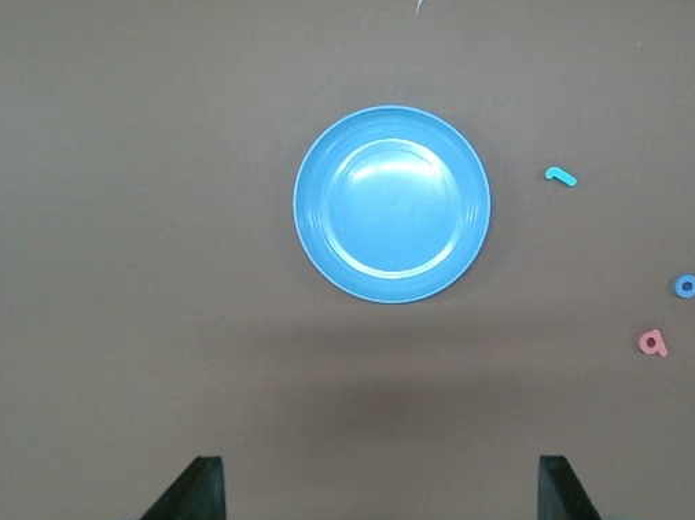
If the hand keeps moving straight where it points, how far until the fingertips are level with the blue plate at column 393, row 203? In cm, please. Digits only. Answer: 39.5
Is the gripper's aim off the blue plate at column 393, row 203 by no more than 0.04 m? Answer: no
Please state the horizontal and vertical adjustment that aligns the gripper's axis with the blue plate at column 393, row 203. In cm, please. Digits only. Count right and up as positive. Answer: [-1.4, 9.3]
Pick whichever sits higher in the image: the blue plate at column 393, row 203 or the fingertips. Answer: the blue plate at column 393, row 203
